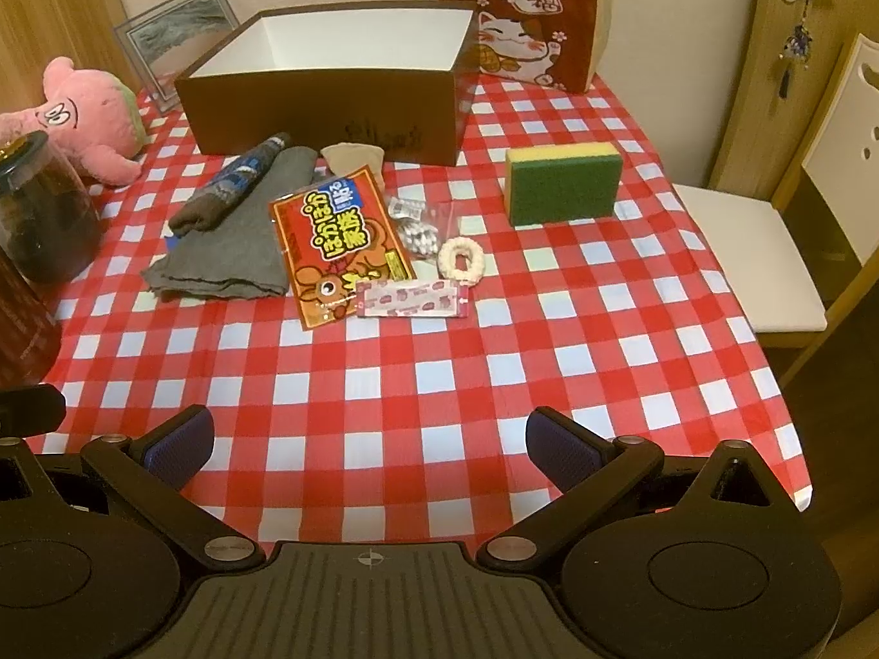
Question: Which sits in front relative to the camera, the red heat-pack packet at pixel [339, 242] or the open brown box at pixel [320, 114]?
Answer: red heat-pack packet

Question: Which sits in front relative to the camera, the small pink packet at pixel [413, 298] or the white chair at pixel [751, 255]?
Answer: small pink packet

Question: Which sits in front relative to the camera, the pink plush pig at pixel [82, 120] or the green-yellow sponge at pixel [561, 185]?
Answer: green-yellow sponge

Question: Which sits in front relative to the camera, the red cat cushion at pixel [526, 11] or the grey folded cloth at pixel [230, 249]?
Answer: grey folded cloth

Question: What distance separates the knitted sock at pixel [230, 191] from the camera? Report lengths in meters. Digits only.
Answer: 0.455

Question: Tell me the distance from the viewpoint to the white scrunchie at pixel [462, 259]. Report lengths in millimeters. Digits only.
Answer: 431

